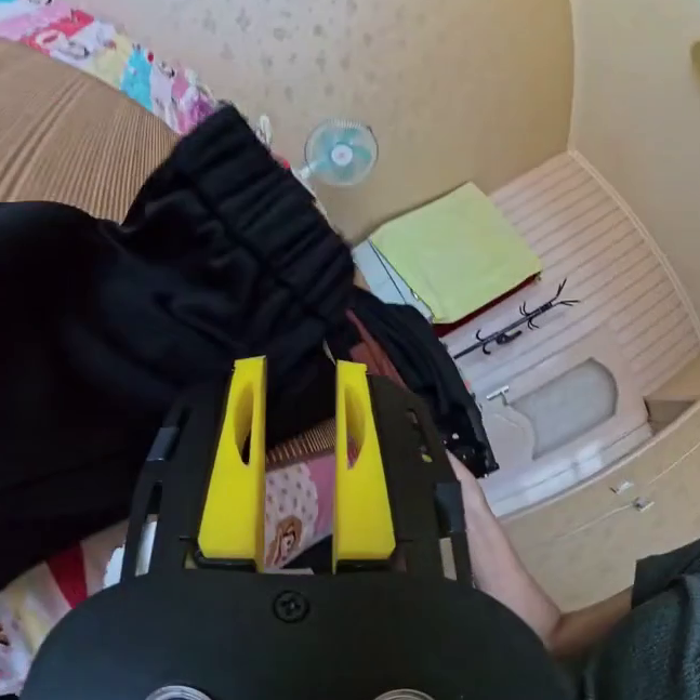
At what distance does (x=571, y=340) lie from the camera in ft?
7.790

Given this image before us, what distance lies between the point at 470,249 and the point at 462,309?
554 mm

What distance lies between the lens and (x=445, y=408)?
2.642 ft

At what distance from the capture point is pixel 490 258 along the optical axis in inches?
95.88

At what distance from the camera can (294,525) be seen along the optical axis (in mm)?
346

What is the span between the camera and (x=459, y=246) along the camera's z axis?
2.501m

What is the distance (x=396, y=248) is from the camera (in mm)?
2594

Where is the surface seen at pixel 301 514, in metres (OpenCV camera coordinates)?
(-0.060, 0.218, 0.364)

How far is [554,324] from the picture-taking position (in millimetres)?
2440

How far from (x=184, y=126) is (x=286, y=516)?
1.177 meters

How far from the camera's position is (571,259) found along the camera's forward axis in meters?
2.426

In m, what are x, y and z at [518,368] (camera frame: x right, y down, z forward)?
(1.520, 0.143, 2.534)

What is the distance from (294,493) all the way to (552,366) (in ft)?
9.183

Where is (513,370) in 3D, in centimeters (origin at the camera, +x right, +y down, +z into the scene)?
(147.4, 16.4, 255.1)

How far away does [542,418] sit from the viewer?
2.453 metres
